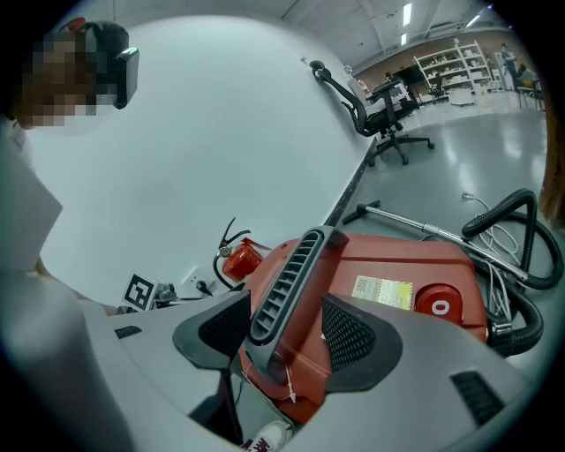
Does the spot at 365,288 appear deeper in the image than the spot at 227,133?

No

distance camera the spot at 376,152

42.8 inches

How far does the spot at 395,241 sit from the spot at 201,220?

20.4 inches

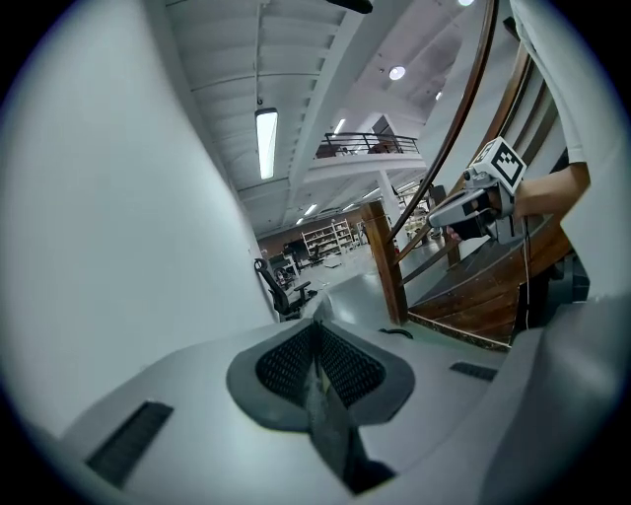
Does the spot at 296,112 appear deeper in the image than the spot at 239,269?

Yes

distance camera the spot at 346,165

132.5 inches

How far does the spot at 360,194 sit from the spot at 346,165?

74.9 inches

